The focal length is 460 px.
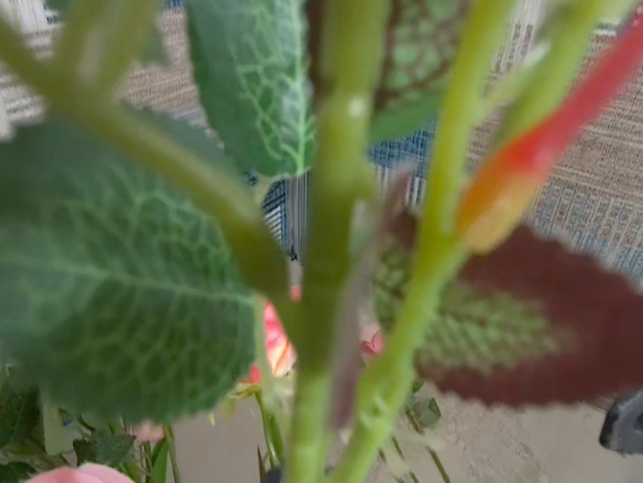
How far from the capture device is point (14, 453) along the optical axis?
0.845ft

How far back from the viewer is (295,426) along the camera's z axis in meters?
0.071

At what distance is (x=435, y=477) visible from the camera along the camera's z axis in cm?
64.0

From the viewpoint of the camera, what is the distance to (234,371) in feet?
0.244

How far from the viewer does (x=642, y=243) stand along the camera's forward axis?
64.2cm

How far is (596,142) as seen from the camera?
62.0 centimetres

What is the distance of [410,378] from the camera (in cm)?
7.6

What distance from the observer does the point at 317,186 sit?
0.065 m

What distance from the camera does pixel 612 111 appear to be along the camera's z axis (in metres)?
0.594
